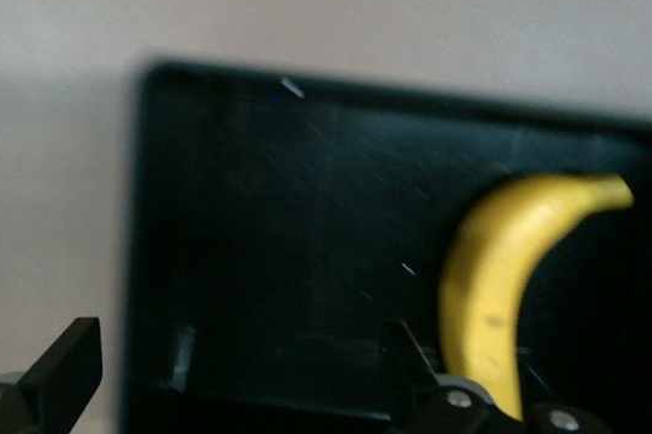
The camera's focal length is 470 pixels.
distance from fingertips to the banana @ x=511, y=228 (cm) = 17.8
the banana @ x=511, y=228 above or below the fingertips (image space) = above
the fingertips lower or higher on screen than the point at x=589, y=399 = higher
